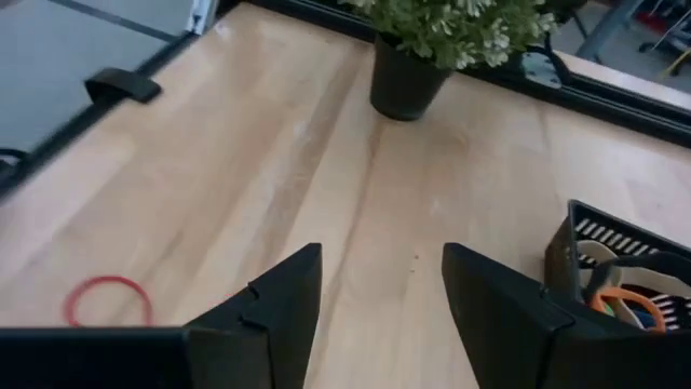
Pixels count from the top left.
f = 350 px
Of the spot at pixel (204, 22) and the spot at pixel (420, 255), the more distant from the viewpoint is the spot at pixel (204, 22).
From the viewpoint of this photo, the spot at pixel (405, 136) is 36.5 cm away.
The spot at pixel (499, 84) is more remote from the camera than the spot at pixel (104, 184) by 22.0 cm.
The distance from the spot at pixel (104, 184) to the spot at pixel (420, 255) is 24.3 cm.
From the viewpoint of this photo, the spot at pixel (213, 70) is 37.0 cm away.
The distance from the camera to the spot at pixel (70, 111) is 29.2 cm.
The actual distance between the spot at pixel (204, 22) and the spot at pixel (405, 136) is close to 27.5 cm.
